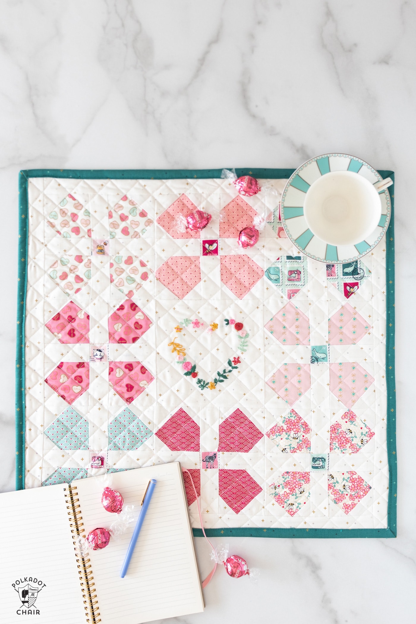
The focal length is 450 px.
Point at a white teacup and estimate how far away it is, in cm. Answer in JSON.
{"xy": [343, 207], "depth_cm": 58.2}
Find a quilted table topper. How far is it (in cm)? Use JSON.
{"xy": [203, 354], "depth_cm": 60.9}
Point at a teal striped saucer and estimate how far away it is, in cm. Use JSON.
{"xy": [300, 221], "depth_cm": 58.1}
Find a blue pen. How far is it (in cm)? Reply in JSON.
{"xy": [138, 526], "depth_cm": 58.9}
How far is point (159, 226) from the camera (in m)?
0.608
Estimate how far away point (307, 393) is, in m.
0.610
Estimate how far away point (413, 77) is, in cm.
61.5
